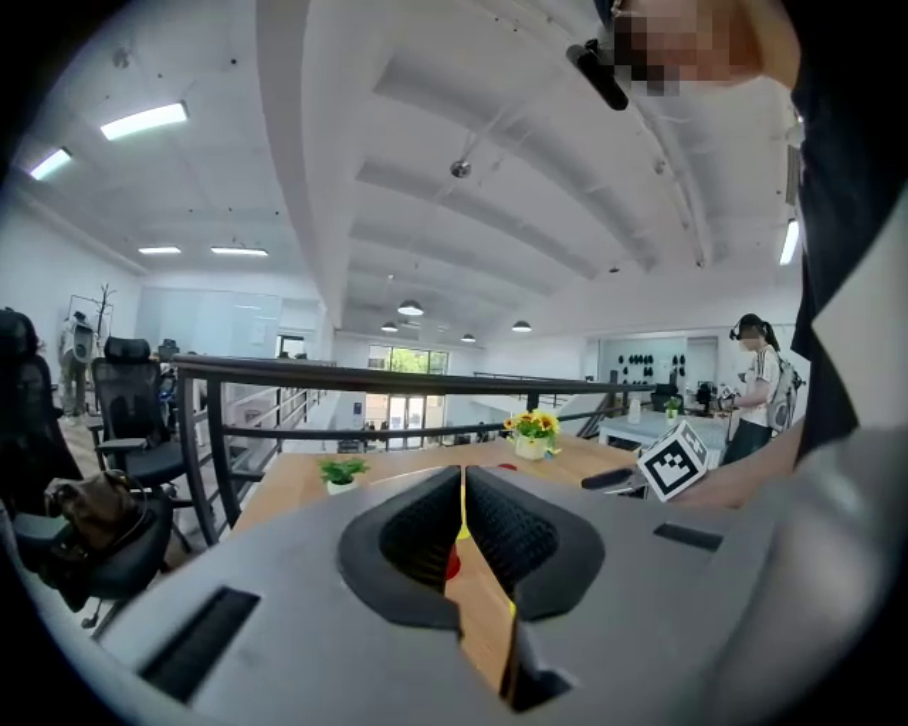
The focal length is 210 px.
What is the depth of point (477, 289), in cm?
598.5
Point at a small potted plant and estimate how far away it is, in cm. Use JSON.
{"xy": [534, 430], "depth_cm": 67.7}
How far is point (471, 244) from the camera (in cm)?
410.9
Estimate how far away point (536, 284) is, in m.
5.502
